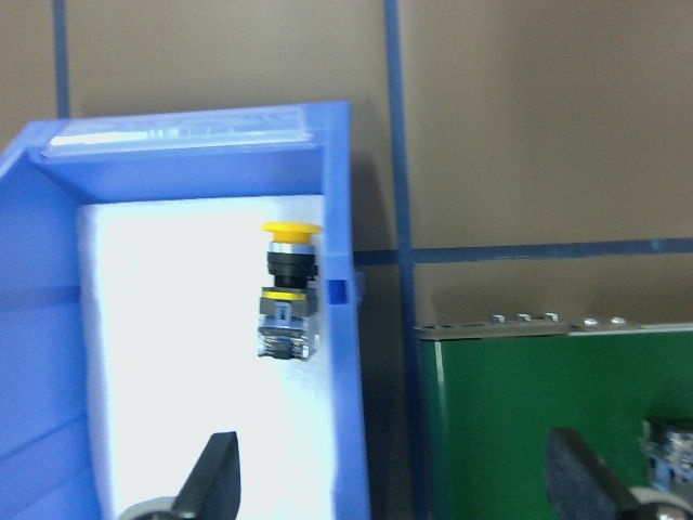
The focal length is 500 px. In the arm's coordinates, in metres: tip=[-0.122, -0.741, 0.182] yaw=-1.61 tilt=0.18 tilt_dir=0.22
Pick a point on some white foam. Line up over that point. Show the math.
White foam: at (174, 271)
Going straight down, the gripper lands at: (383, 362)
Gap right in the picture ≈ -0.133 m
Gap up in the picture ≈ 0.064 m
Picture right, in the arm's axes = (cos(yaw), sin(yaw)) = (cos(-1.61), sin(-1.61)) = (-0.039, -0.999)
Picture up, in the arm's axes = (-sin(yaw), cos(yaw)) = (0.999, -0.039)
Move = gap right × picture right + gap up × picture up = -0.133 × (-0.039, -0.999) + 0.064 × (0.999, -0.039) = (0.069, 0.130) m
Target = tip + move = (-0.122, -0.741) + (0.069, 0.130) = (-0.053, -0.611) m
Length of the move = √(0.069² + 0.130²) = 0.147 m
Lined up to begin with (within 0.02 m)? 0.147 ≥ 0.02, so no
